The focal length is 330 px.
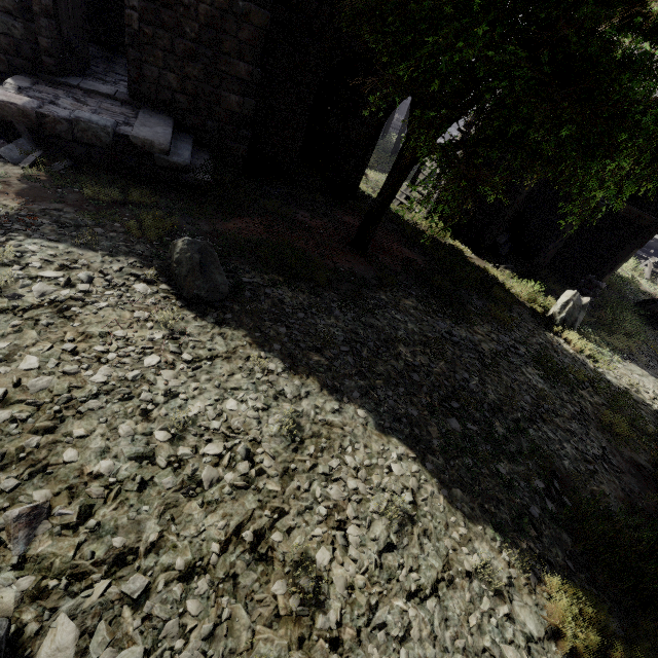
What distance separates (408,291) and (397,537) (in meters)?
6.50

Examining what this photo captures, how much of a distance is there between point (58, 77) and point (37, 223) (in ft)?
18.9

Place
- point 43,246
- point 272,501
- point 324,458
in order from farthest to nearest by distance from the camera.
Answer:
point 43,246 > point 324,458 > point 272,501

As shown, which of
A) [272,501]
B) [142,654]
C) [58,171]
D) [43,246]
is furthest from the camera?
[58,171]

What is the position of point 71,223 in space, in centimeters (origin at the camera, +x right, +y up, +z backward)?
(-471, 193, -602)

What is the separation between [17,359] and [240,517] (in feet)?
10.1

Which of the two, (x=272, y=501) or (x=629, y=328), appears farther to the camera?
(x=629, y=328)

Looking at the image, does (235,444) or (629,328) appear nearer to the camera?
(235,444)

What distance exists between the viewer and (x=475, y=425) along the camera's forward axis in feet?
19.5

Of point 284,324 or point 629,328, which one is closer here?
point 284,324

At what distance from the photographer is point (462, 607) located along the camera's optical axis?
3.52 metres

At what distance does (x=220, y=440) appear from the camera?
12.7 ft

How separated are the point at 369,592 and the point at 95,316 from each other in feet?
15.7

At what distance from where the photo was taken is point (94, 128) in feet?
24.7

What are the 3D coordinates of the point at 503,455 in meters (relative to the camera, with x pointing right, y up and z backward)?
(2.90, -2.11, -5.48)

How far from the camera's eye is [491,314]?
978 centimetres

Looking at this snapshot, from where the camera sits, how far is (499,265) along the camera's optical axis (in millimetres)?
13781

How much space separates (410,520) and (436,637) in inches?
41.7

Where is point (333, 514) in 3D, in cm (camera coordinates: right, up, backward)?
(5, -210, -372)

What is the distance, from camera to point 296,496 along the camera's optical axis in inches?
146

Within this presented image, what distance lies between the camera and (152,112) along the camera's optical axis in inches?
360

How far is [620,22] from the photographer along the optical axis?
2613 millimetres

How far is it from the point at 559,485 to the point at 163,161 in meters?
11.0
